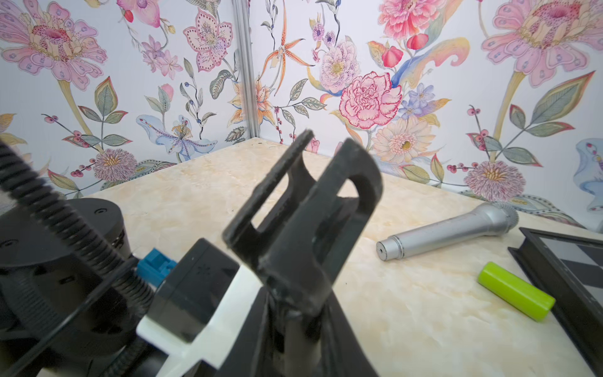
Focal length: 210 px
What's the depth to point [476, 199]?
0.456 m
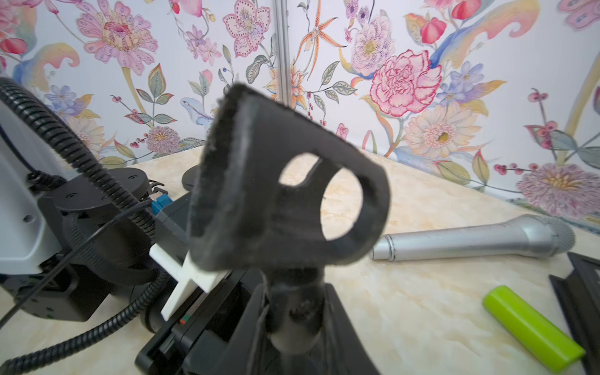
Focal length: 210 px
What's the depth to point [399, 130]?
0.513 m
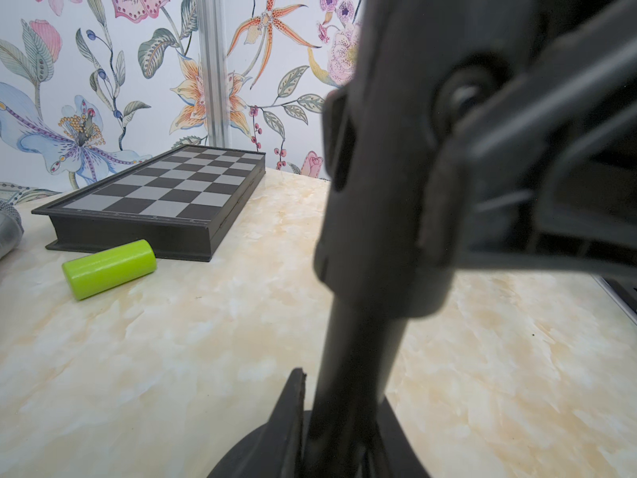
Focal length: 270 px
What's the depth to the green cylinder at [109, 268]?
0.229 m
